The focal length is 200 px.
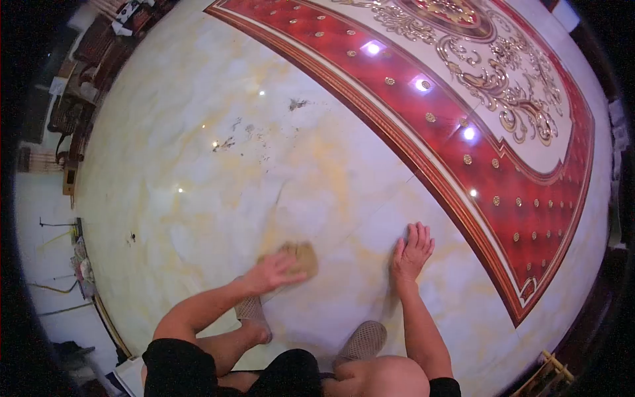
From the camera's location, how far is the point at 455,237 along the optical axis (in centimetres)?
46.3

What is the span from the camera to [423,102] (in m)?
0.49

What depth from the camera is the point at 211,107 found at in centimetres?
60.4

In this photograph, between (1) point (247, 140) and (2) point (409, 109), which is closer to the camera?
(2) point (409, 109)

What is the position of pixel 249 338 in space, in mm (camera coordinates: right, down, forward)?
(-230, 433, 477)

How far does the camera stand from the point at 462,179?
0.47 meters

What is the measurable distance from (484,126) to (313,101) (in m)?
0.54

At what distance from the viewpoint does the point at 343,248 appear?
1.685ft

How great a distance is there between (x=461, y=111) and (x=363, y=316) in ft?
2.19

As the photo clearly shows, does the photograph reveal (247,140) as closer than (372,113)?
No

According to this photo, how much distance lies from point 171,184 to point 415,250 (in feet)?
2.80

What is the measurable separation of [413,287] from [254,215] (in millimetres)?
470

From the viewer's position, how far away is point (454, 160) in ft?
1.57

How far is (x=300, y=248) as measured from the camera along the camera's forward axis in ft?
1.67

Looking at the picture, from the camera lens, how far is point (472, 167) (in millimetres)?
467

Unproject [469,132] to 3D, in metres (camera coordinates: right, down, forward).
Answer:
(0.428, -0.189, 0.466)

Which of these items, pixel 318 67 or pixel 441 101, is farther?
pixel 318 67

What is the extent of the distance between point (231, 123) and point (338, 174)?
1.305ft

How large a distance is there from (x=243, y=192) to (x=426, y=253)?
0.54 meters

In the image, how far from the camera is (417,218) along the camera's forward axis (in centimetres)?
48.9

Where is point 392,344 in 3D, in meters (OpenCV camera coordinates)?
(0.206, 0.453, 0.476)
